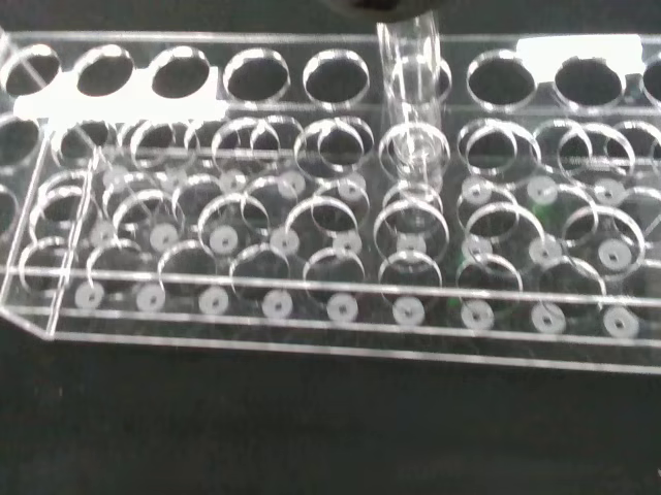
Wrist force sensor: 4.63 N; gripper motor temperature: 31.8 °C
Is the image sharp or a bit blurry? a bit blurry
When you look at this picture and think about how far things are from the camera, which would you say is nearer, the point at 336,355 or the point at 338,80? The point at 336,355
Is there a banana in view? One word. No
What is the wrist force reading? 4.63 N
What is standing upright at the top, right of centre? a clear tube
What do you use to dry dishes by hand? a tea towel
